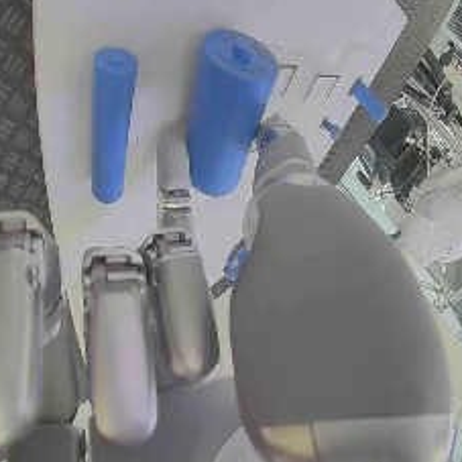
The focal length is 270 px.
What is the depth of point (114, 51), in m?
0.076
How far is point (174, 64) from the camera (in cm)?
10.5
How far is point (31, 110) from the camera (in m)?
0.076
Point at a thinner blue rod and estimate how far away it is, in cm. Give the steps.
Pixel: (108, 123)
Edges: (114, 47), (114, 200)
Size in the image = 200 - 47 = 153 px
Real size ≈ 4.9 cm
Depth = focal length × real size / size in the image = 270 × 4.9 / 153 = 8.6 cm
